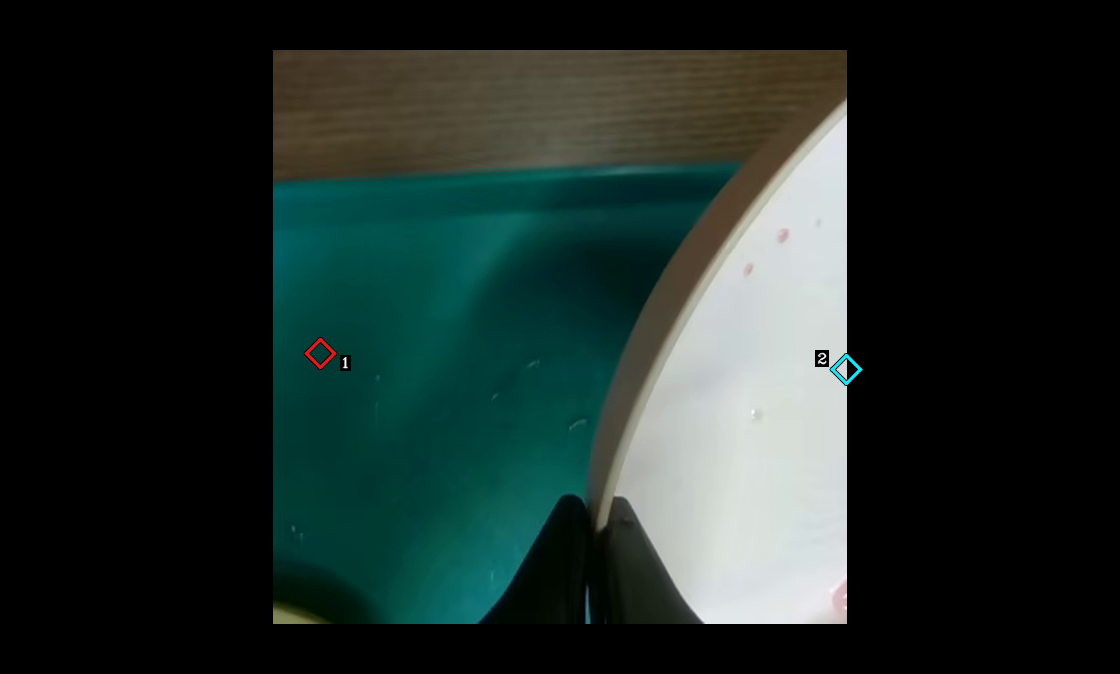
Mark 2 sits 13.2cm from the camera.
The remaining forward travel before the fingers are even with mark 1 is 12.2cm.
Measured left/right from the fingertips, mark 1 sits 11.5cm to the left.
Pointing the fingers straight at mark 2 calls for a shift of 6.5cm to the right and 0.7cm up.
